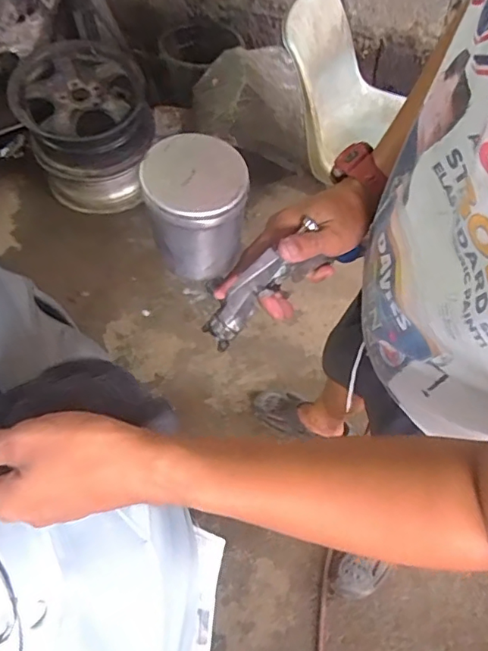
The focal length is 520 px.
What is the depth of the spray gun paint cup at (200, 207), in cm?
42.6
